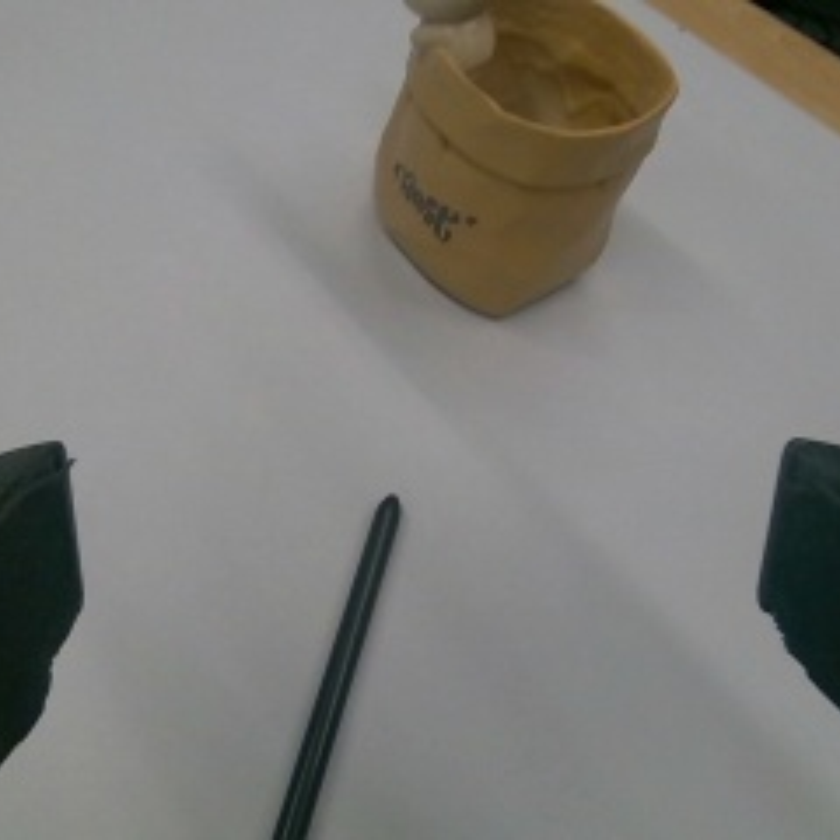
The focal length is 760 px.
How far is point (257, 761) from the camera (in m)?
0.183
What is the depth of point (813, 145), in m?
0.343
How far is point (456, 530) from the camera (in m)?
0.221
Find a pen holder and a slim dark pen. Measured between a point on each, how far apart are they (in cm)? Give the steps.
Pen holder: at (516, 141), depth ≈ 20.6 cm
Slim dark pen: at (306, 796), depth ≈ 17.6 cm
Offset in the image plane ≈ 17.2 cm
Depth offset = 20.6 - 17.6 = 3.0 cm
Distance = √(offset in the image plane² + depth offset²) = √(17.2² + 3.0²) = 17.5 cm
